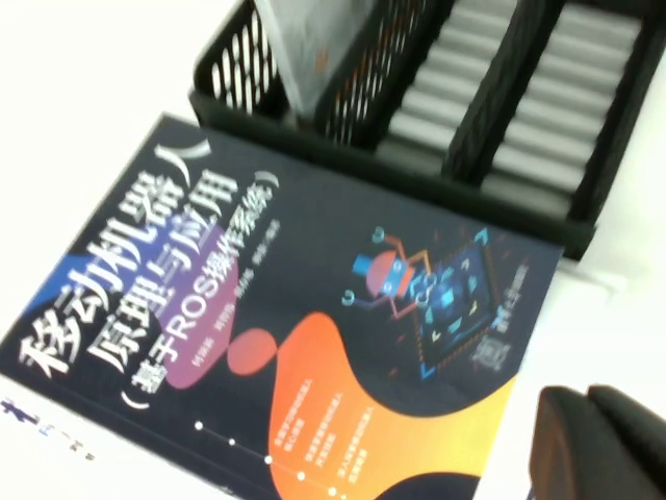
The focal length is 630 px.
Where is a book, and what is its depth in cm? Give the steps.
Position in the image: (299, 330)
Edges: (62, 258), (504, 408)
Apparent size = √((504 − 62)² + (408 − 258)²) = 467 px
Real size ≈ 24.2 cm
Distance = focal length × real size / apparent size = 630 × 24.2 / 467 = 32.6 cm
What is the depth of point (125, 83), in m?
0.518
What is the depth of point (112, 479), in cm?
31.9
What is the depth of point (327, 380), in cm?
30.0
